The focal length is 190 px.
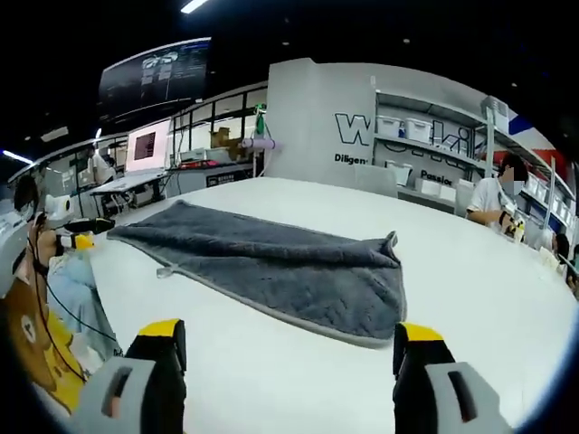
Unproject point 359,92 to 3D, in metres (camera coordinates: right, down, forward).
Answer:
(0.958, -1.941, 2.014)

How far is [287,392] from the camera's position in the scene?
12.8cm

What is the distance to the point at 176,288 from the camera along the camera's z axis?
24.2cm

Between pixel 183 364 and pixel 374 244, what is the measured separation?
351 millimetres

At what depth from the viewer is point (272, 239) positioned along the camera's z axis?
0.384 m

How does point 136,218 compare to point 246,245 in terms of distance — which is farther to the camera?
point 136,218

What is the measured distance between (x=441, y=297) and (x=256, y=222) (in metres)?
0.433

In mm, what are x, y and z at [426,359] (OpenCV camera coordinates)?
(57, 54, 51)

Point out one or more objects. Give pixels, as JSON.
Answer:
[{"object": "worktop", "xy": [470, 290]}]

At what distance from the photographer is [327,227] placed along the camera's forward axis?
49.6 centimetres

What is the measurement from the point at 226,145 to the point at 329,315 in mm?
2963

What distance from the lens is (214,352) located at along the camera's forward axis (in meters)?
0.161

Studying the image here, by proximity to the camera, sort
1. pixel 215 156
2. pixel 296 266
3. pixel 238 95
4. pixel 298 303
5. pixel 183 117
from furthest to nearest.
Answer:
pixel 183 117 > pixel 238 95 > pixel 215 156 > pixel 296 266 > pixel 298 303

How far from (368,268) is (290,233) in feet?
0.599

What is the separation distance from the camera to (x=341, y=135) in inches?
93.34

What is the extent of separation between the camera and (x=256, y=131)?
2.278 meters

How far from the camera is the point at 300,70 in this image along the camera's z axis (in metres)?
2.054

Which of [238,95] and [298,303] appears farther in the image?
[238,95]
